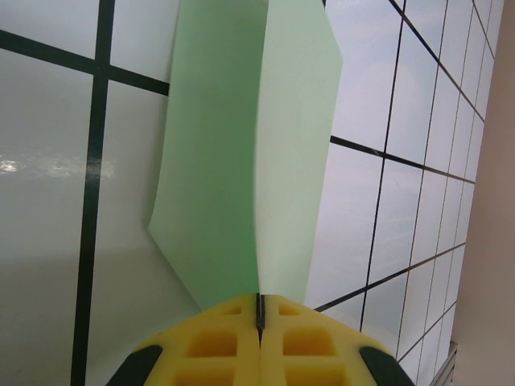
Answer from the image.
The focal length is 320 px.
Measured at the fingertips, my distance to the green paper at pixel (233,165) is 2.2 inches.
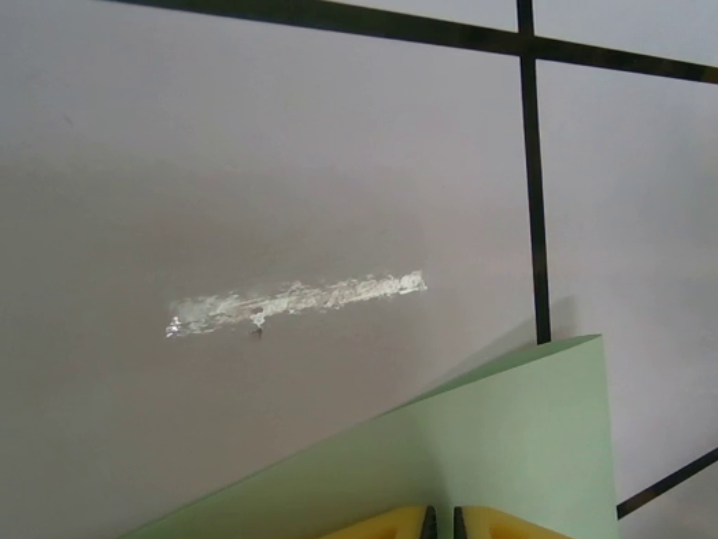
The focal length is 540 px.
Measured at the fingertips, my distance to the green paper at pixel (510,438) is 0.8 inches.
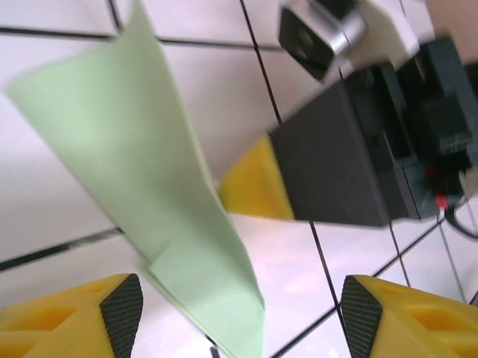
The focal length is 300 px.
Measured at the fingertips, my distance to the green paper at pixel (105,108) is 4.4 inches.
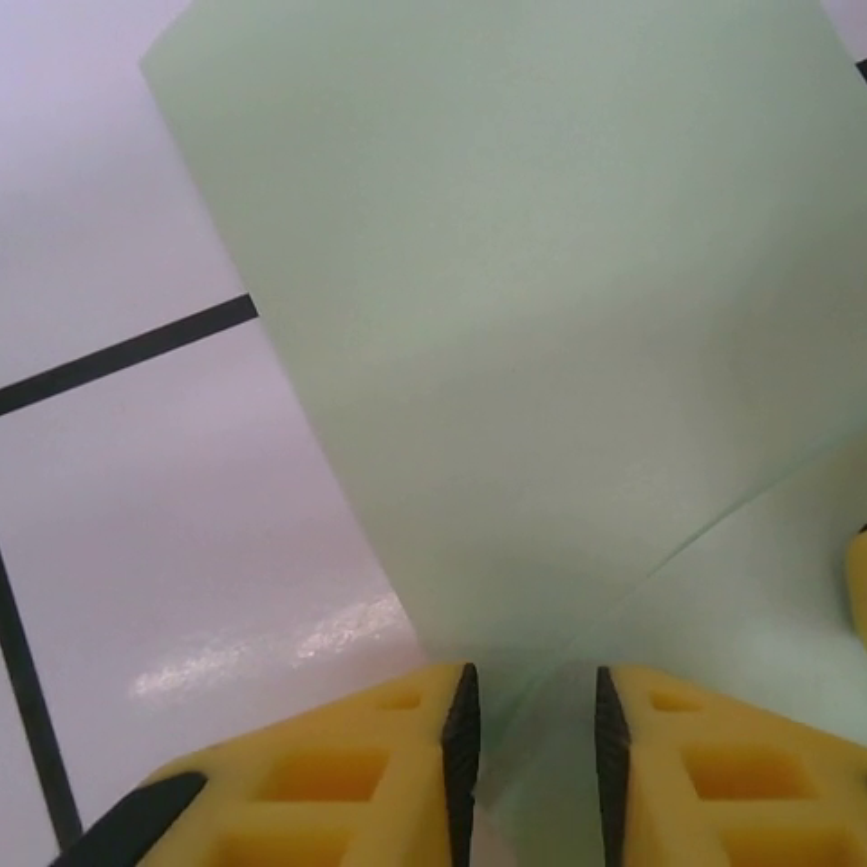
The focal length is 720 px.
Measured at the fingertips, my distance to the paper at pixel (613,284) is 2.3 inches.
